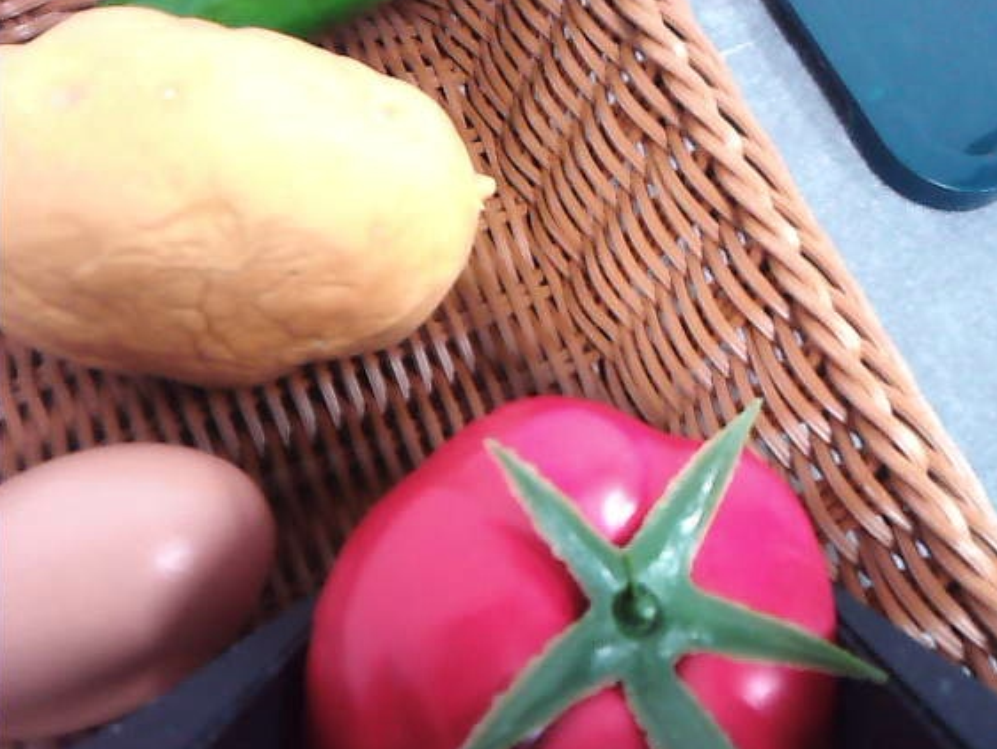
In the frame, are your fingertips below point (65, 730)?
no
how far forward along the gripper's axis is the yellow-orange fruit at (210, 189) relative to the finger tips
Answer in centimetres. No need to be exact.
3 cm
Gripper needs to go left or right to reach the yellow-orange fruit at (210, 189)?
left
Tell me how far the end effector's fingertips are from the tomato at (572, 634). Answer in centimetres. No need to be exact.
4 cm
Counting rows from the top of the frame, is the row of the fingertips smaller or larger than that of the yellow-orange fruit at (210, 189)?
larger
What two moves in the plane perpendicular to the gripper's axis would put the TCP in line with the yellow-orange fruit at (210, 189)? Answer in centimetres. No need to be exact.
6 cm left / 6 cm up
